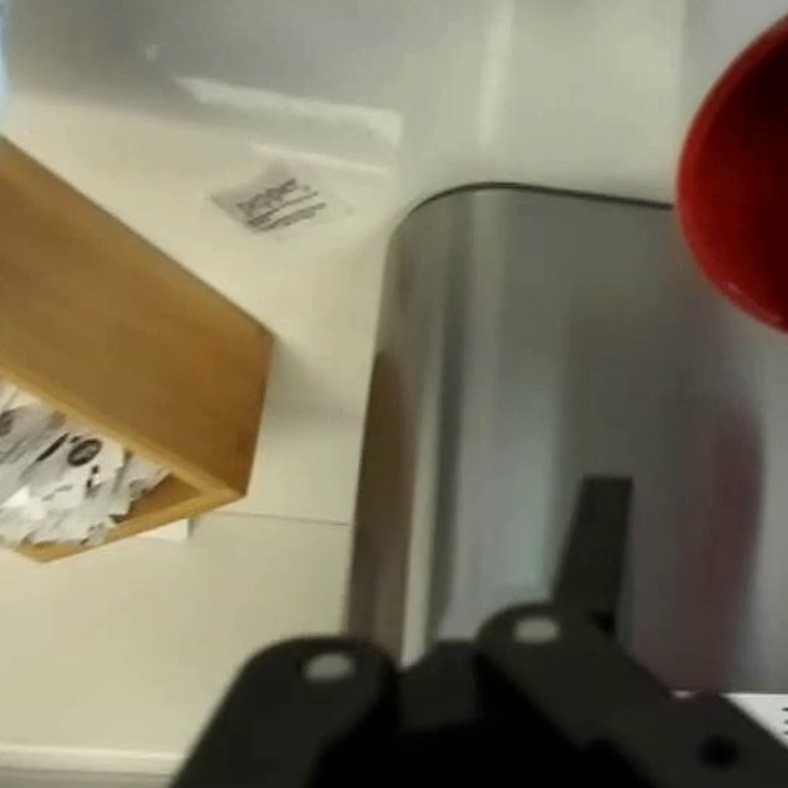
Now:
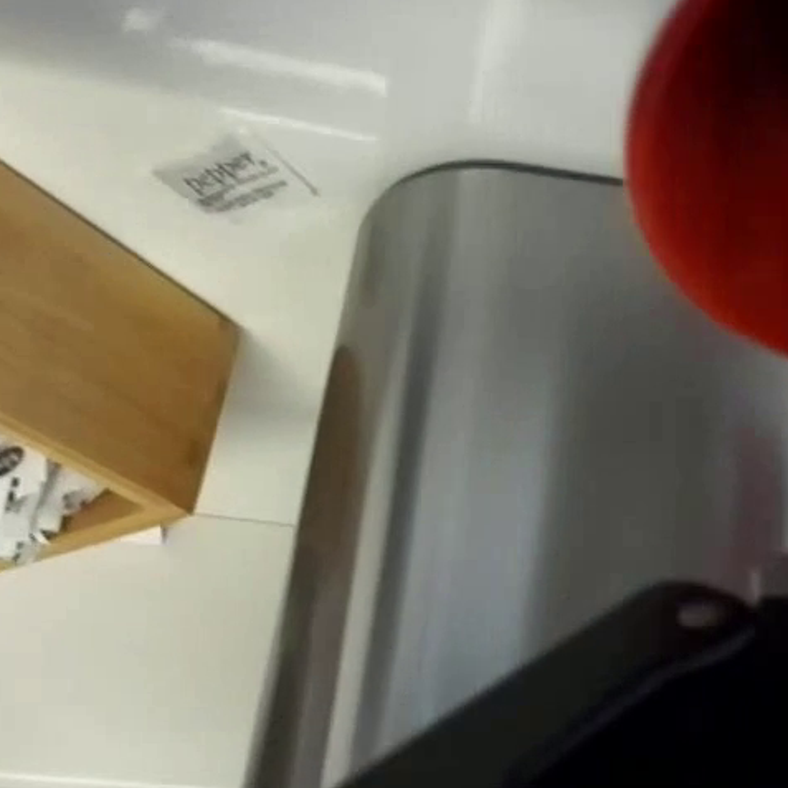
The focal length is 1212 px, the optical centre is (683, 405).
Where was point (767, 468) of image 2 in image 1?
[745, 449]
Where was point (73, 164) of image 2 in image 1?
[141, 193]
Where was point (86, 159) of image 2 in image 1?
[152, 189]
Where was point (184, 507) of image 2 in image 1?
[237, 492]
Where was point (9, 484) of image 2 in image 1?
[89, 472]
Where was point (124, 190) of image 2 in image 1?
[183, 216]
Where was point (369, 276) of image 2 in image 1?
[401, 285]
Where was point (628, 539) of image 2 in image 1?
[633, 496]
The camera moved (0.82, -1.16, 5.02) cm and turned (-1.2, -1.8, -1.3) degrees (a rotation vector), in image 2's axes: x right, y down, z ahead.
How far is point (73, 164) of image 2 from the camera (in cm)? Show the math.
Same point in image 1: (141, 193)
Lens distortion: small
Without the rotation = (141, 193) rotated by (1.2, 1.8, 1.3) degrees = (189, 158)
Parallax in x = 189 - 73 = 116 px
Pixels from centre = 189 - 683 = -494 px
Depth = (focal length * move right - pixels from centre * move ahead) / parallax = (1212 * 0.82 - (-494) * 5.02) / 116 = (993.84 - (-2479.88)) / 116 = 3473.72 / 116 = 29.9 cm
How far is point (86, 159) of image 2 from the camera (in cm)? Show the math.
Same point in image 1: (152, 189)
Lens distortion: small
Without the rotation = (152, 189) rotated by (1.2, 1.8, 1.3) degrees = (200, 154)
Parallax in x = 200 - 86 = 114 px
Pixels from centre = 200 - 683 = -483 px
Depth = (focal length * move right - pixels from centre * move ahead) / parallax = (1212 * 0.82 - (-483) * 5.02) / 114 = (993.84 - (-2424.66)) / 114 = 3418.5 / 114 = 30.0 cm
